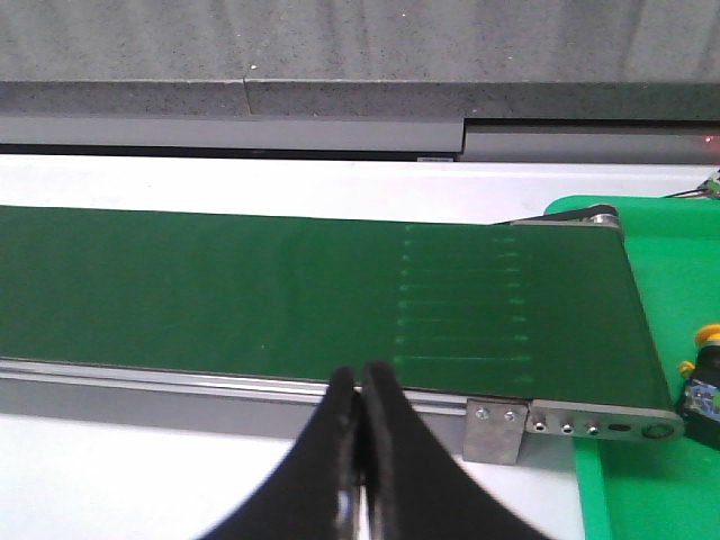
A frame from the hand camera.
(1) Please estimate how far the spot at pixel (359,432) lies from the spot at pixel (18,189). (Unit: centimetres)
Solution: Close to 62.3 centimetres.
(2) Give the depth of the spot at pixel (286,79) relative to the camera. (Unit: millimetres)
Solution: It's 541 millimetres away.
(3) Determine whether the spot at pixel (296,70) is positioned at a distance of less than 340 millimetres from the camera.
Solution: No.
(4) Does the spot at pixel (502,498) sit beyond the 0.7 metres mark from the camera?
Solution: No.
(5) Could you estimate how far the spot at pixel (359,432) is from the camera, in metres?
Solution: Around 0.089 metres.
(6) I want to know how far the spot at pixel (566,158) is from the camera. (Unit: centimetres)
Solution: Roughly 58.4 centimetres.
